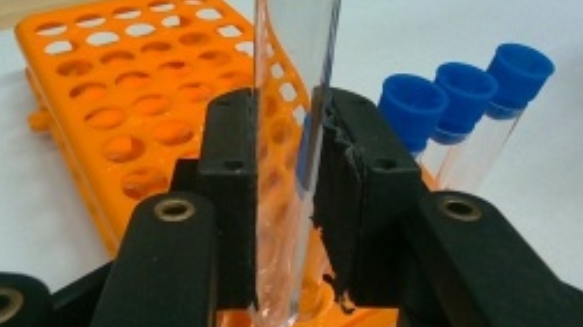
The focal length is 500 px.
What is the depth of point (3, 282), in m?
0.06
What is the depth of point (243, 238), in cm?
8.1
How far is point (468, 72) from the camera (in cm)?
14.0
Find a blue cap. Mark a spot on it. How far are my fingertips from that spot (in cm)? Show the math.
Where the fingertips would meet: at (282, 149), depth ≈ 11.4 cm
Blue cap: at (413, 97), depth ≈ 12.7 cm
Forward = object depth − fingertip depth = 12.7 − 11.4 = 1.3 cm
Right of the fingertips ≈ 3.4 cm
Down from the fingertips ≈ -1.2 cm
Distance = √(forward² + right² + down²) = √(1.3² + 3.4² + (-1.2)²) = 3.8 cm
